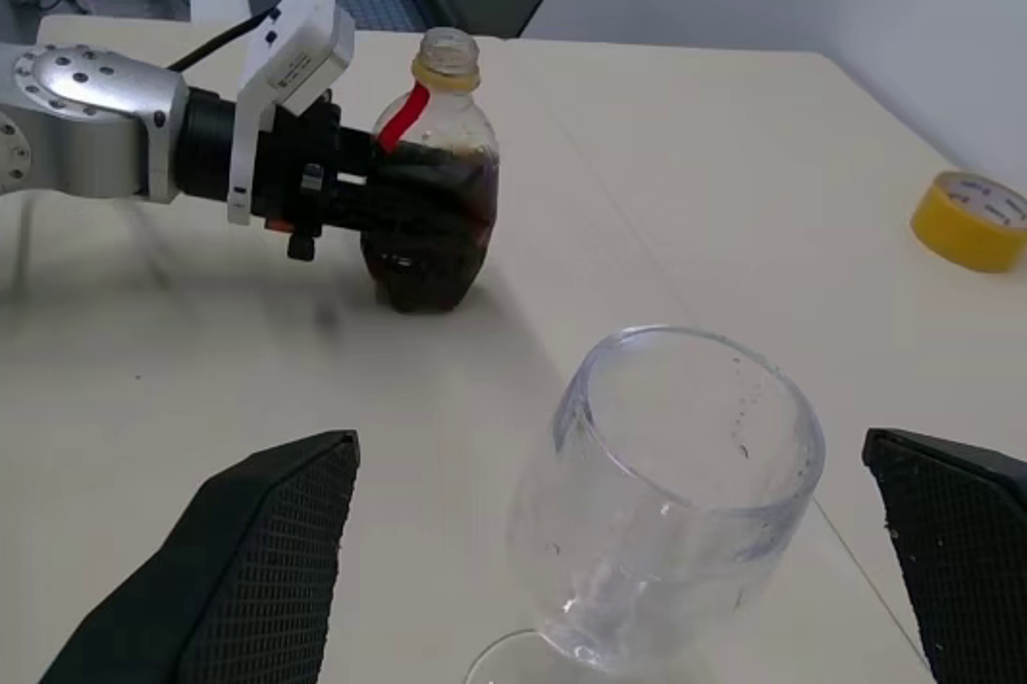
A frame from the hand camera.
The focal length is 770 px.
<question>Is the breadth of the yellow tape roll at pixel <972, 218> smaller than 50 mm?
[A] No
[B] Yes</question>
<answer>A</answer>
